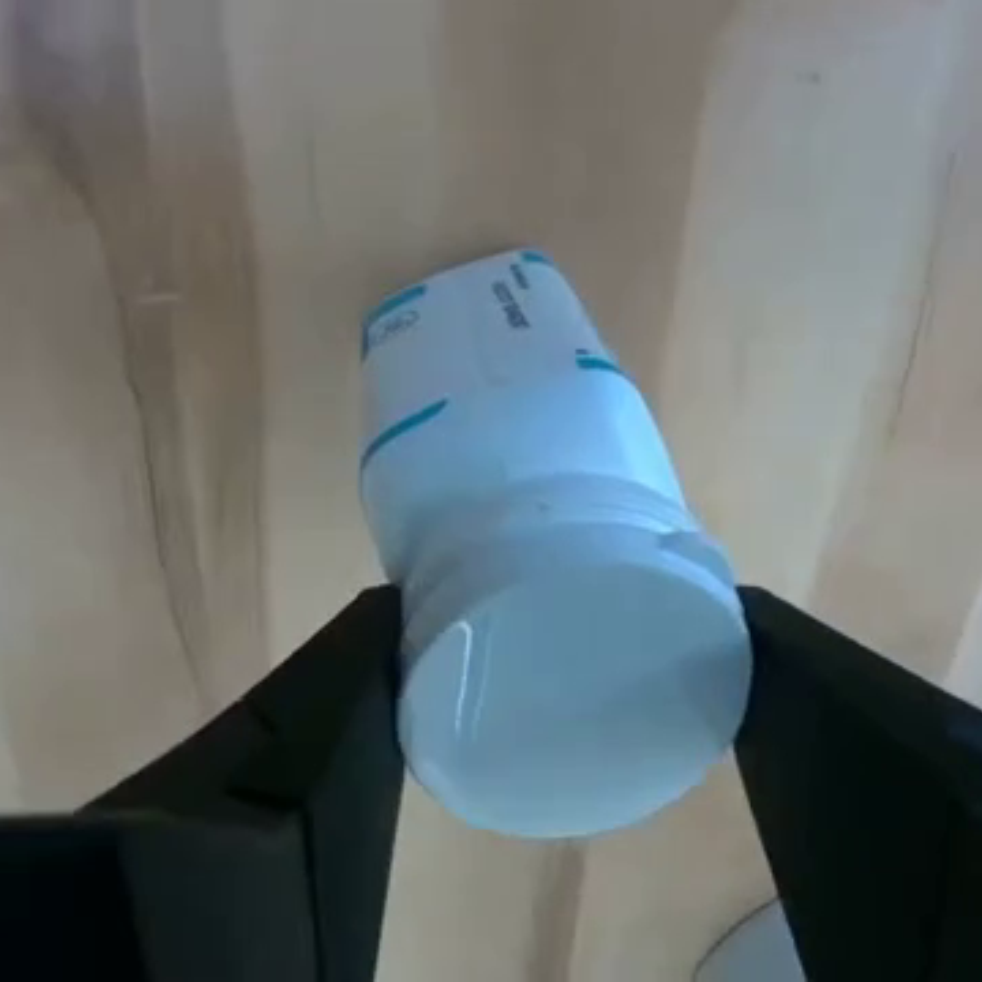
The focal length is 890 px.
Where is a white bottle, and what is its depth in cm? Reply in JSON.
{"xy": [574, 639], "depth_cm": 8.7}
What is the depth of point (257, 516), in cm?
17.1
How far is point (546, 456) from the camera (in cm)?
10.1
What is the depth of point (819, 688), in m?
0.079
